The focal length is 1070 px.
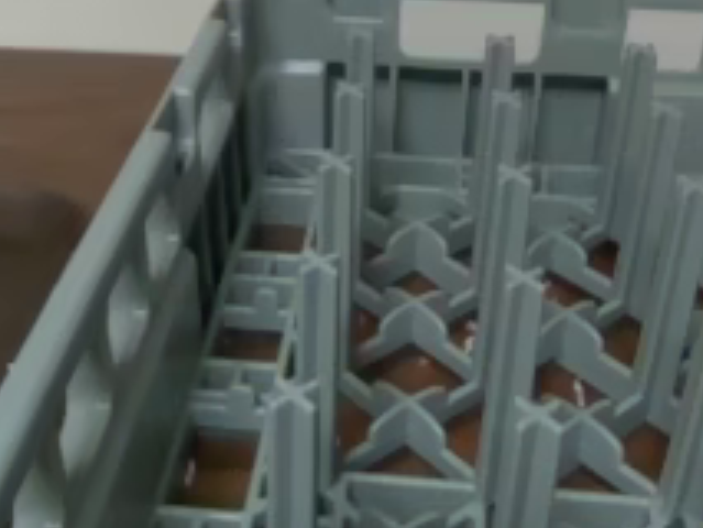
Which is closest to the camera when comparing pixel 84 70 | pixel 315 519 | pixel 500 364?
pixel 315 519

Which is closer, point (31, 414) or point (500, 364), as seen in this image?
point (31, 414)

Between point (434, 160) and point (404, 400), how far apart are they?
0.160 meters

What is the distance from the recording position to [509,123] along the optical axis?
1.466 ft

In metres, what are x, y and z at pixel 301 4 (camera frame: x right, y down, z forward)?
(-0.021, -0.110, 0.452)

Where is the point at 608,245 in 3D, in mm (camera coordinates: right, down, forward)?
(108, -8, 454)

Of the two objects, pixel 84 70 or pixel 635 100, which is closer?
pixel 635 100

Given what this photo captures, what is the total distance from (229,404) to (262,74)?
0.169 m

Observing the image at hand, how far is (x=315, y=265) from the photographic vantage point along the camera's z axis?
0.275m

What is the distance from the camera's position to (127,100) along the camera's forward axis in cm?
57.4

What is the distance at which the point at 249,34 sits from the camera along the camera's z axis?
439mm

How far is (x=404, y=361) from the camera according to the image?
38.2cm

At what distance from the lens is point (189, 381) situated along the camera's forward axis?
346 mm

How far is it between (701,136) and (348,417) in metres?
0.213

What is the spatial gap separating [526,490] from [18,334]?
229mm

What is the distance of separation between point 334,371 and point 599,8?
23.8cm

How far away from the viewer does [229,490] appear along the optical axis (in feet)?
1.097

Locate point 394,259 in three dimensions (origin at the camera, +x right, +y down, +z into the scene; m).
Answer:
(0.016, -0.002, 0.421)

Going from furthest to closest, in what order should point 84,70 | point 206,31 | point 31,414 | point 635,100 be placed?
point 84,70
point 635,100
point 206,31
point 31,414

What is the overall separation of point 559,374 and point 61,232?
0.216m

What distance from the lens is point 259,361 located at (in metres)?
0.377

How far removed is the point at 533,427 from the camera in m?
0.230
